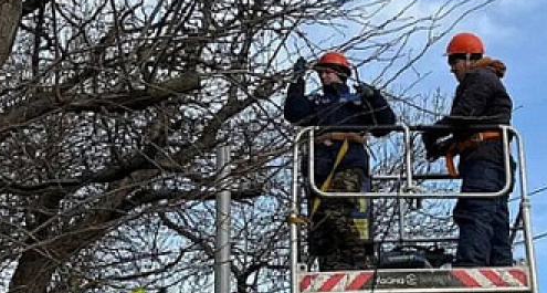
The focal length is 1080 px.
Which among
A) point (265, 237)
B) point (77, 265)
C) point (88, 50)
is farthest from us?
point (265, 237)

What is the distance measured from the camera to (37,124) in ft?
22.3

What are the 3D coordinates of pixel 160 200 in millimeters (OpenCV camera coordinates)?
(-803, 386, 7691)

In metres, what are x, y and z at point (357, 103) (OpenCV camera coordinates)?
(0.55, -0.28, 7.03)

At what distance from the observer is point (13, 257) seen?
20.9 feet

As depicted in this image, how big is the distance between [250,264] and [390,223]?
2.28 meters

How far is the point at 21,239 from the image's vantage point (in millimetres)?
6355

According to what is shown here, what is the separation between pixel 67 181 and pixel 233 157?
51.4 inches

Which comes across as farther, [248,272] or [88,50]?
[248,272]

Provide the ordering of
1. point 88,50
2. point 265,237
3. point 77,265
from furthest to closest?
point 265,237, point 77,265, point 88,50

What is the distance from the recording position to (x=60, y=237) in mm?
6009

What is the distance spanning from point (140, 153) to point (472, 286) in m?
2.14

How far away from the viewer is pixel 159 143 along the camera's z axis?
692cm

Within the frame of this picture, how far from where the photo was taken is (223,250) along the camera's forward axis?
4887mm

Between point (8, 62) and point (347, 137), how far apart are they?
8.18 feet

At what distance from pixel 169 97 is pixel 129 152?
93 centimetres

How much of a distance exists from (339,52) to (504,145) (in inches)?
48.4

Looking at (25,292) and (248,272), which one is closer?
(25,292)

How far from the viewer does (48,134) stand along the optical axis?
23.8ft

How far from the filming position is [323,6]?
256 inches

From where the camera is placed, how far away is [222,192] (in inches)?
214

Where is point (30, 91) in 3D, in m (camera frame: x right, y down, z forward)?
(-1.40, -0.32, 6.28)
